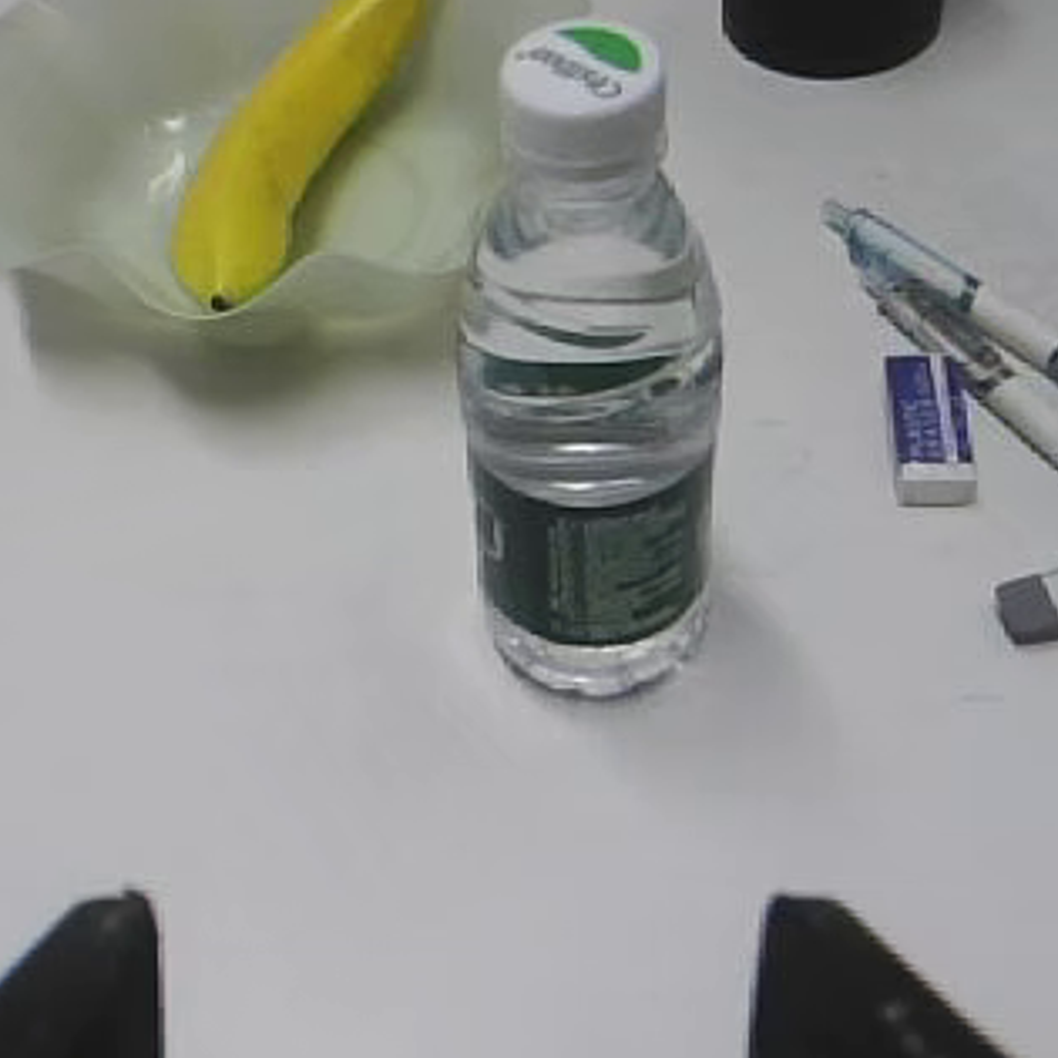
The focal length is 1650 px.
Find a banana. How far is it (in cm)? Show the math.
Location: (327, 75)
Edges: (268, 71), (353, 119)
Apparent size = √((353 − 268)² + (119 − 71)²) = 98 px
Actual size ≈ 3.2 cm
Depth = focal length × actual size ÷ apparent size = 1650 × 3.2 ÷ 98 = 53.9 cm
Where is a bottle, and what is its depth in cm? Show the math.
Location: (589, 320)
Edges: (461, 357), (720, 357)
Apparent size = 720 − 461 = 259 px
Actual size ≈ 5.5 cm
Depth = focal length × actual size ÷ apparent size = 1650 × 5.5 ÷ 259 = 35.0 cm
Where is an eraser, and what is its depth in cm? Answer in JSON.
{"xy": [925, 398], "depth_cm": 46.8}
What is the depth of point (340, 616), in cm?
45.0
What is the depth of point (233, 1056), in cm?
37.2
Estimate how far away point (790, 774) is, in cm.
40.6
